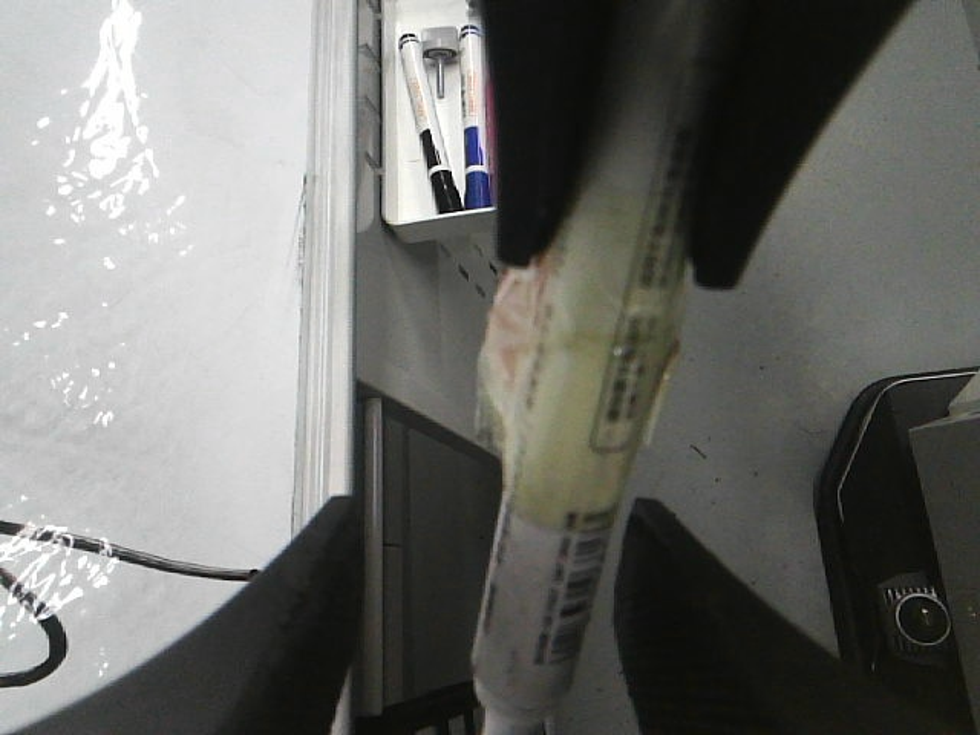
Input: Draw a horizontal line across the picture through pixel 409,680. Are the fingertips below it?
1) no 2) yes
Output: 1
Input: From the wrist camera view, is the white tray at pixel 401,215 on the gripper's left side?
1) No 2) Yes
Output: 2
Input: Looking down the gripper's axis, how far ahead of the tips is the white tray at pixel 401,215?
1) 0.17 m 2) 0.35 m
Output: 2
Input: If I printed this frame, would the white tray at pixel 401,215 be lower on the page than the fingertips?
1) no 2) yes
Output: 1
